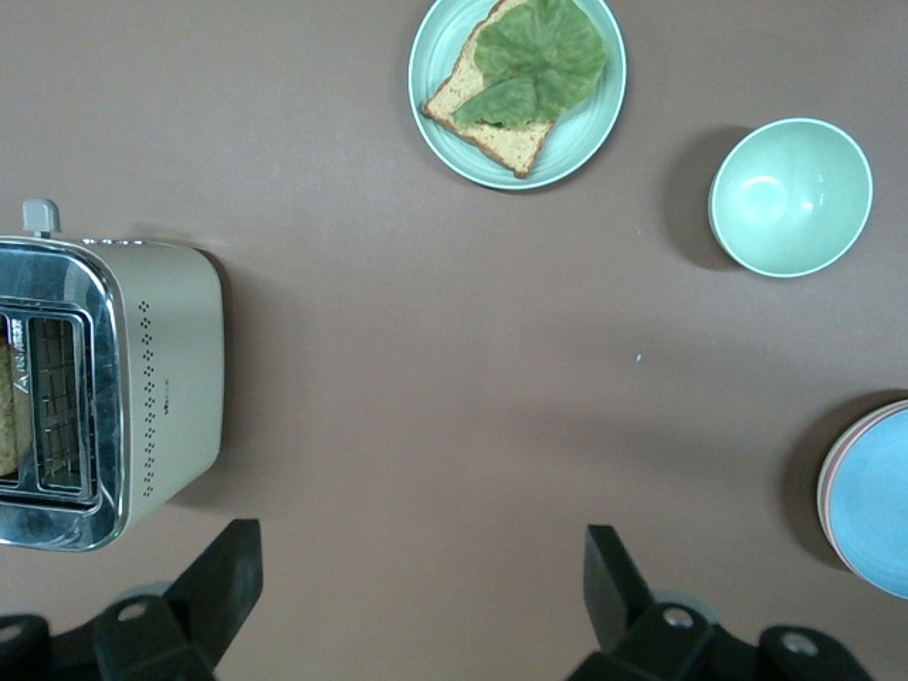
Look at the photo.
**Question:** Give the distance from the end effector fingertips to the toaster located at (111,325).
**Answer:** I'd put it at 356 mm.

